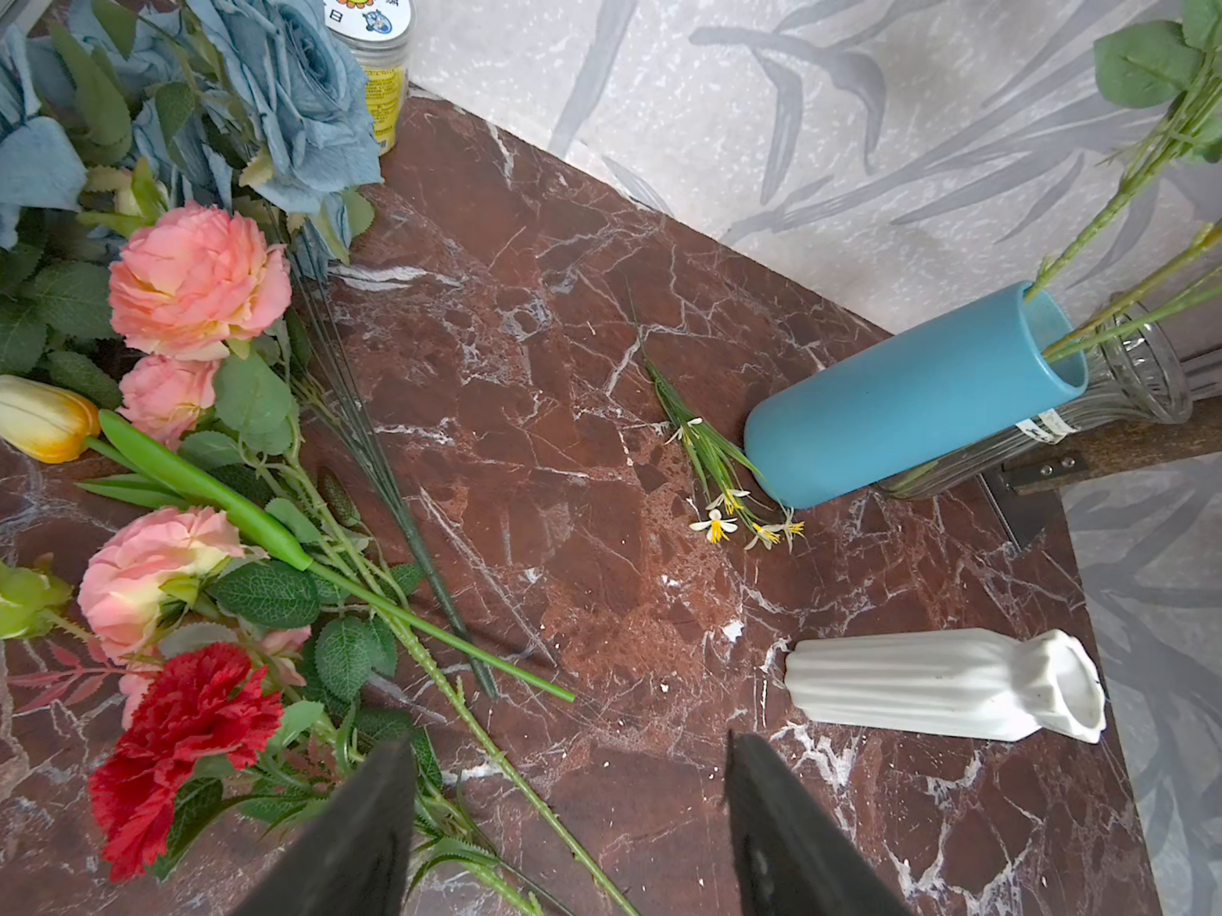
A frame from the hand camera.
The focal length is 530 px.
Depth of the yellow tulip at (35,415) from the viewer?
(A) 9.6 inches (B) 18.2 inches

A

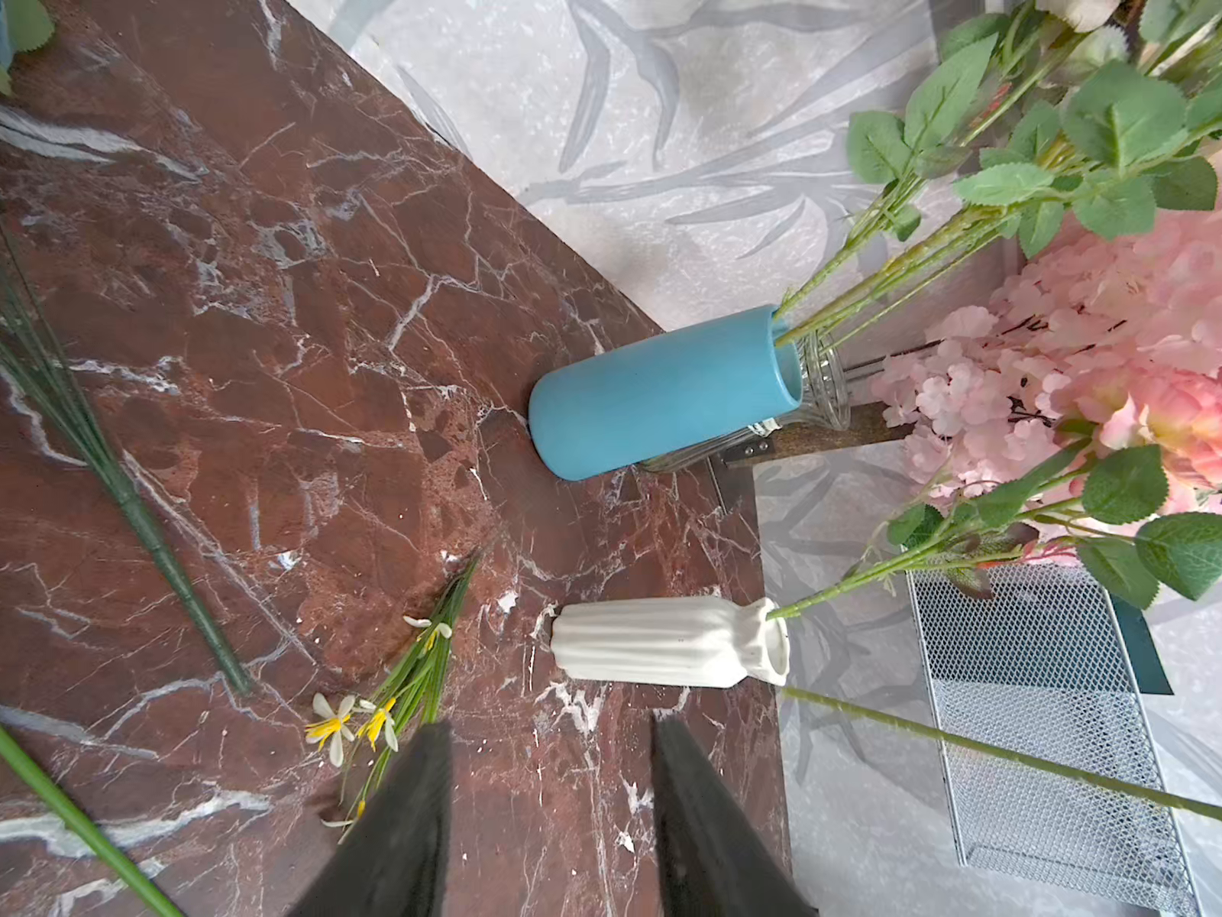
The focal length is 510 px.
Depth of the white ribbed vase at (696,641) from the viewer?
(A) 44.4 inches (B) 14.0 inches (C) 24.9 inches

B

